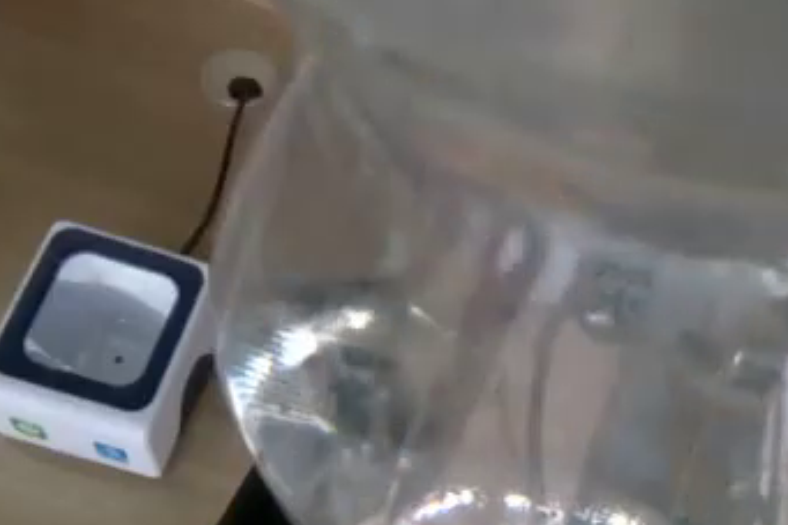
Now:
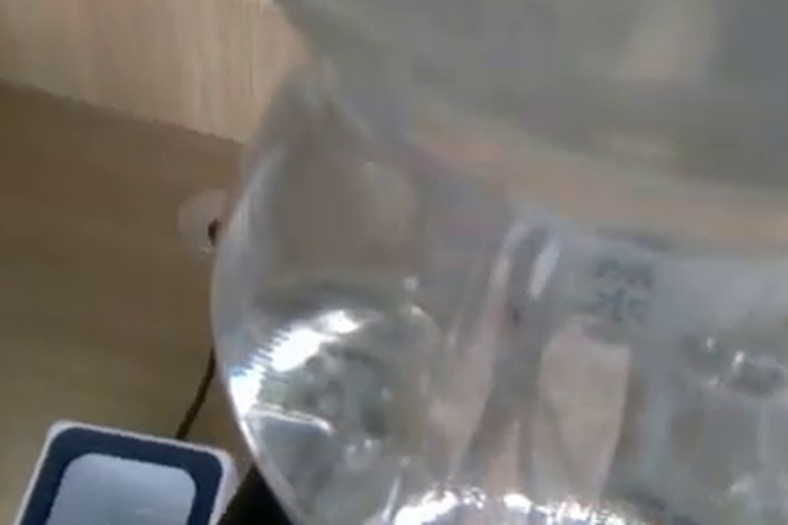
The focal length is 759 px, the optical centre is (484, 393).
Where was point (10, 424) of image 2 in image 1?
[26, 239]
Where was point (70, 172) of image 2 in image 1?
[105, 21]
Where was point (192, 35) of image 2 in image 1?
out of view
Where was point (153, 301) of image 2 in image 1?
[169, 146]
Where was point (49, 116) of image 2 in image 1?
out of view
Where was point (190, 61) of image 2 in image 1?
out of view
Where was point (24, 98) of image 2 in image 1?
out of view
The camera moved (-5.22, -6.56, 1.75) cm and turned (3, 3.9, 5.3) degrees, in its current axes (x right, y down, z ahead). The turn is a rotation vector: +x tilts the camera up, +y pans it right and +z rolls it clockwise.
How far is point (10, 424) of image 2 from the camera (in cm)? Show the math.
In image 1: (26, 239)
Lens distortion: small
With the camera's turn undone = (26, 239) rotated by (-3, -3.9, -5.3) degrees = (-55, 321)
Parallax in y = 321 − 424 = -103 px
Pixels from centre = 321 − 393 = -72 px
Depth = (focal length × move down − pixels from centre × move ahead) / parallax = (759 × (-6.56) − (-72) × 1.75) / (-103) = (-4979.04 − (-126)) / (-103) = -4853.04 / (-103) = 47.1 cm
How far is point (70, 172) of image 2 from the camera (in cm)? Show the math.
In image 1: (105, 21)
Lens distortion: small
With the camera's turn undone = (105, 21) rotated by (-3, -3.9, -5.3) degrees = (16, 95)
Parallax in y = 95 − 172 = -77 px
Pixels from centre = 95 − 393 = -298 px
Depth = (focal length × move down − pixels from centre × move ahead) / parallax = (759 × (-6.56) − (-298) × 1.75) / (-77) = (-4979.04 − (-521.5)) / (-77) = -4457.54 / (-77) = 57.9 cm
